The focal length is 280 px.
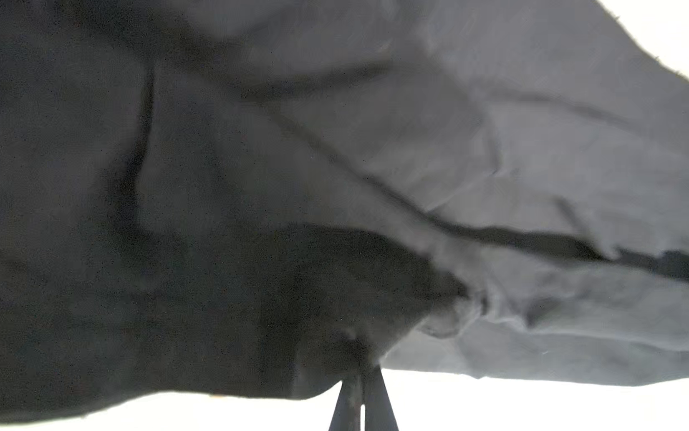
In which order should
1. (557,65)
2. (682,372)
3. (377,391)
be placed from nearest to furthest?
(377,391)
(557,65)
(682,372)

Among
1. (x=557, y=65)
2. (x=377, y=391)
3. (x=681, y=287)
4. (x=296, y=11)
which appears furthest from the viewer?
(x=681, y=287)

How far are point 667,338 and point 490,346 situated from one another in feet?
0.405

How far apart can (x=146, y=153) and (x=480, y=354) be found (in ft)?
0.655

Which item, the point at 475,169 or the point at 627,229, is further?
the point at 627,229

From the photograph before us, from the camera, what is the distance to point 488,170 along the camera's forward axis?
13.8 centimetres

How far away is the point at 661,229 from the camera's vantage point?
178 millimetres

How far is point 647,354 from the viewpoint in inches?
7.44

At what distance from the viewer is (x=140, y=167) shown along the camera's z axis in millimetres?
120

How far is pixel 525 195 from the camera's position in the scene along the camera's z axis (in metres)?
0.153

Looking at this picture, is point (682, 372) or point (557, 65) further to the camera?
point (682, 372)

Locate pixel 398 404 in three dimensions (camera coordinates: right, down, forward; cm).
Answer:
(3.2, 10.3, 16.2)

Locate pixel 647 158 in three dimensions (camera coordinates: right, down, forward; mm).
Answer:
(184, -32, 160)

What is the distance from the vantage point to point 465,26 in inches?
5.21

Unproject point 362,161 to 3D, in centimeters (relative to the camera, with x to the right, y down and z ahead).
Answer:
(0.9, -2.3, 13.1)

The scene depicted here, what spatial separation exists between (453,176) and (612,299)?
0.133 m

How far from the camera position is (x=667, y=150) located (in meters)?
0.161

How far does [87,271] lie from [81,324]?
0.066ft

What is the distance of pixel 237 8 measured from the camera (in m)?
0.117

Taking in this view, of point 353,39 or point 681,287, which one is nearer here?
point 353,39

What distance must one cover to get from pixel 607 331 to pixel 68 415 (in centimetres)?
28.0

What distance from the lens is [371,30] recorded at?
4.93 inches

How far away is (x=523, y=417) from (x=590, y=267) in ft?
0.356
